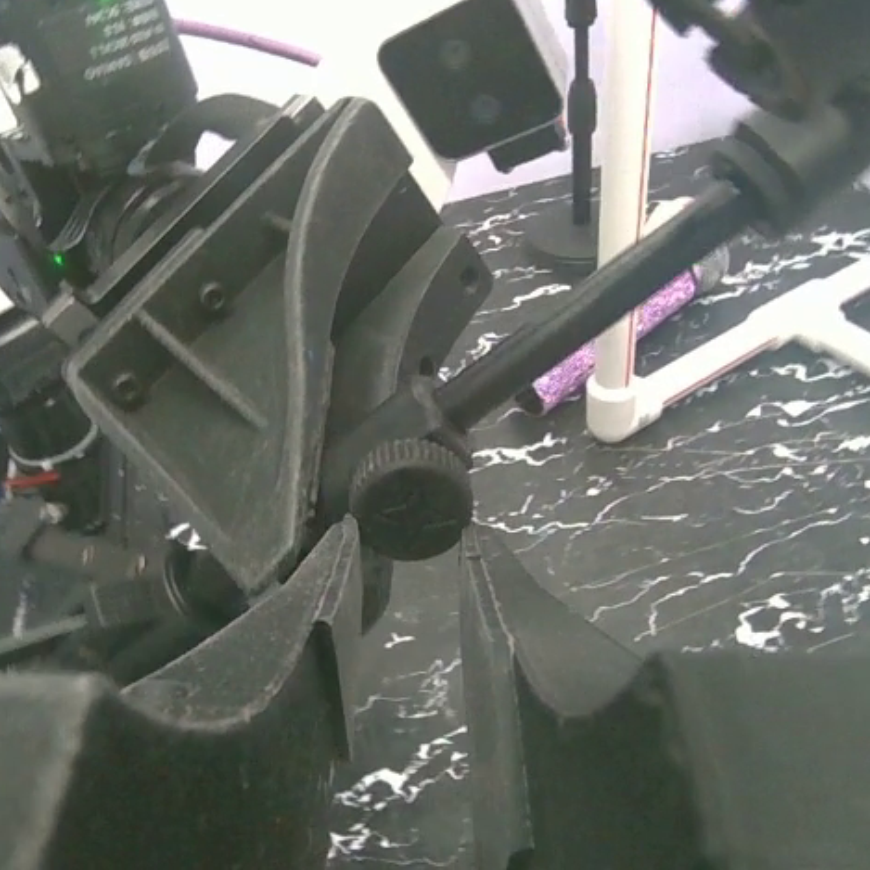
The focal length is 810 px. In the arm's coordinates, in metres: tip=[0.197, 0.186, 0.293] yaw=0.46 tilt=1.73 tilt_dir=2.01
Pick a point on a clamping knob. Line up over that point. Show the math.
Clamping knob: pixel (410, 498)
Where the gripper would land: (412, 536)
Gap right in the image ~ 0.000 m
Gap up in the image ~ 0.004 m
Image right, in the arm's axes = (cos(yaw), sin(yaw)) = (cos(0.46), sin(0.46)) = (0.896, 0.444)
Image up, in the arm's axes = (-sin(yaw), cos(yaw)) = (-0.444, 0.896)
Move = gap right * image right + gap up * image up = 0.000 * (0.896, 0.444) + 0.004 * (-0.444, 0.896) = (-0.002, 0.004) m
Target = tip + move = (0.197, 0.186) + (-0.002, 0.004) = (0.195, 0.190) m
Distance to move = sqrt((-0.002)**2 + 0.004**2) = 0.004 m
Lined up before moving (within 0.02 m)? 0.004 < 0.02, so yes
